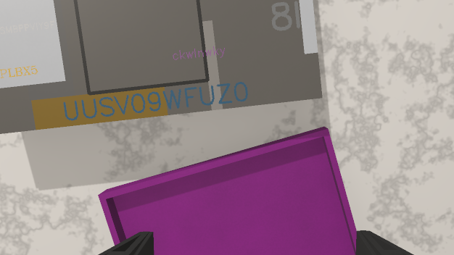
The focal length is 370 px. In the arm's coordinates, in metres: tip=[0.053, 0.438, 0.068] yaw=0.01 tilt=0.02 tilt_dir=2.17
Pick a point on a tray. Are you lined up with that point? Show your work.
Tray: pixel (246, 233)
Going straight down, the gripper lands at: (255, 227)
Offset right in the picture: about -0.004 m
Offset up in the picture: about -0.003 m
Picture right, in the arm's axes = (cos(yaw), sin(yaw)) = (cos(0.01), sin(0.01)) = (1.000, 0.010)
Picture up, in the arm's axes = (-sin(yaw), cos(yaw)) = (-0.010, 1.000)
Move = offset right * picture right + offset up * picture up = -0.004 * (1.000, 0.010) + (-0.003) * (-0.010, 1.000) = (-0.004, -0.003) m
Target = tip + move = (0.053, 0.438) + (-0.004, -0.003) = (0.049, 0.435) m
Length of the move = sqrt((-0.004)^2 + (-0.003)^2) = 0.005 m
Lined up (within 0.02 m)? 0.005 < 0.02, so yes
